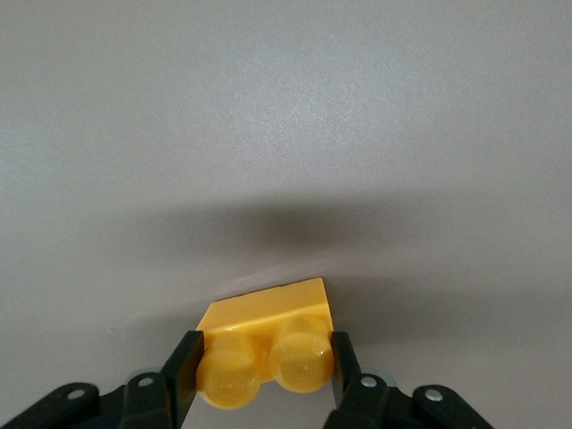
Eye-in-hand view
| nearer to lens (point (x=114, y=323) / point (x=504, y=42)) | point (x=504, y=42) |
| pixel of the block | (x=268, y=332) |
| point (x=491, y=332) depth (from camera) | 192 millimetres |
